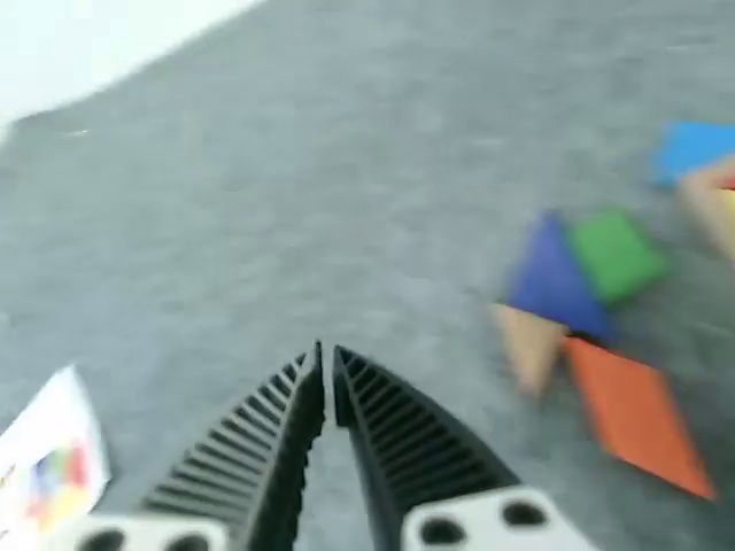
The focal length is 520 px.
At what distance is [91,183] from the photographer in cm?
41.8

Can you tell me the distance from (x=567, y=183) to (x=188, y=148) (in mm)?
264

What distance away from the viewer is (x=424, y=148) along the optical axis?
0.289 meters

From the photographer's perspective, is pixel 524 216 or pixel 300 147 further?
pixel 300 147

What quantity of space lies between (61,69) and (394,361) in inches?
17.69

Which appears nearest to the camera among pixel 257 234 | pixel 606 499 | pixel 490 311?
pixel 606 499

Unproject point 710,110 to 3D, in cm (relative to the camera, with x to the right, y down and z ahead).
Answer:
(16.2, -7.2, 23.8)

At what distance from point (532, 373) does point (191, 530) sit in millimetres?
179

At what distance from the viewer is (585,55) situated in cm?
27.6

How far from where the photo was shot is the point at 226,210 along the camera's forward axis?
343 mm

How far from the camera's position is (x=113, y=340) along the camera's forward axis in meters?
0.347

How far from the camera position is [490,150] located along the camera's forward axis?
27.5 centimetres

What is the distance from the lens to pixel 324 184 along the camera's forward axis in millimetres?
310

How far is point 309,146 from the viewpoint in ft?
1.082

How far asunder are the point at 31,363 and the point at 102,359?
0.240ft

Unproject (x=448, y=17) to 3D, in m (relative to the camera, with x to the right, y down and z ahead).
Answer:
(0.057, -0.154, 0.322)

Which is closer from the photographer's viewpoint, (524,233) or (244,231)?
(524,233)

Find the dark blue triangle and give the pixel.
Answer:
(555, 282)
